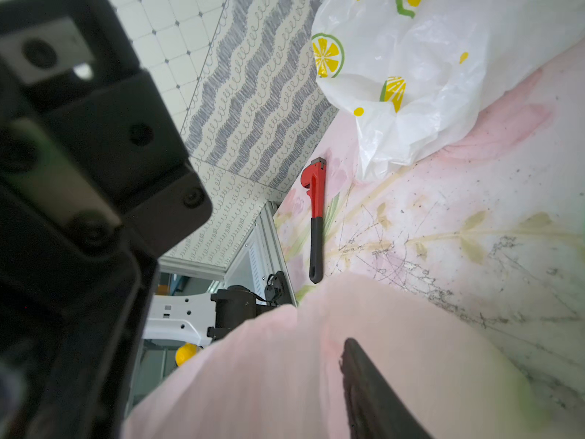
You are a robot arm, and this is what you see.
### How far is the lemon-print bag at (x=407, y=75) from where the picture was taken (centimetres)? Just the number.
30.8

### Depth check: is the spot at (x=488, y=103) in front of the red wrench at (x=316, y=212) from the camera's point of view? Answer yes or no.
Yes

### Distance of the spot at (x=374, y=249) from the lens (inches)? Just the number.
13.6

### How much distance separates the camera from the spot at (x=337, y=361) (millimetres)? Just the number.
122

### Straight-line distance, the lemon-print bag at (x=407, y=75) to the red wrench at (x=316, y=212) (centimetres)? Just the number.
23.3

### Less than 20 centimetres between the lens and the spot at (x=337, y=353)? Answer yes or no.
Yes

